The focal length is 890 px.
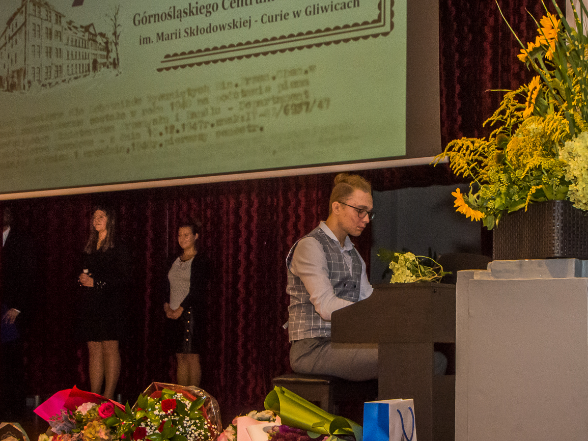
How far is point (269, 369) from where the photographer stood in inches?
245

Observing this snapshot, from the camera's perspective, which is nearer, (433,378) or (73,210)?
(433,378)

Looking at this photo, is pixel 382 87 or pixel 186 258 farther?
pixel 186 258

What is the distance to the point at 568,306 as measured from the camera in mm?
1831

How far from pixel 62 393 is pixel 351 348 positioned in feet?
3.64

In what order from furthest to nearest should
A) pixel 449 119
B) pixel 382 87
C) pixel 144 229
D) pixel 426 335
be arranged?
pixel 144 229
pixel 449 119
pixel 382 87
pixel 426 335

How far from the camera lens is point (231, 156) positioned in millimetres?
3688

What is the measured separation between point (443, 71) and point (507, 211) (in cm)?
370

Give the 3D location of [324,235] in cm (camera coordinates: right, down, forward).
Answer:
(13, 6, 370)

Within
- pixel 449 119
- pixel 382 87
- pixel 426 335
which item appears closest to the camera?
pixel 426 335

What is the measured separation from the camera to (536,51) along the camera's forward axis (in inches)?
82.1

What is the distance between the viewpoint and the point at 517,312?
190 cm

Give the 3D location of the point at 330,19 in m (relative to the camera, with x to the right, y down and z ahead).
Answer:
(0.15, -0.80, 3.50)

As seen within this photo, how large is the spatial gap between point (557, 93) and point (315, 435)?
3.46 ft

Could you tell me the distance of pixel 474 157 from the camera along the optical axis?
209cm

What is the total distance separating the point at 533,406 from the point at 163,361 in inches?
194

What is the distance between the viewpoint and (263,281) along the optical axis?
6.30 m

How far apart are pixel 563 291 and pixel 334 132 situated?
5.66 feet

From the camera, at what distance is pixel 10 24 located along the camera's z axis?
4419mm

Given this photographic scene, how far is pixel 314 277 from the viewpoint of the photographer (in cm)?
353

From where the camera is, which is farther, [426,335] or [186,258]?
[186,258]

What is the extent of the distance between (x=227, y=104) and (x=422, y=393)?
1.79m

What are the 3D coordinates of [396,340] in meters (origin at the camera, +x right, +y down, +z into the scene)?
(0.27, 0.32, 2.38)
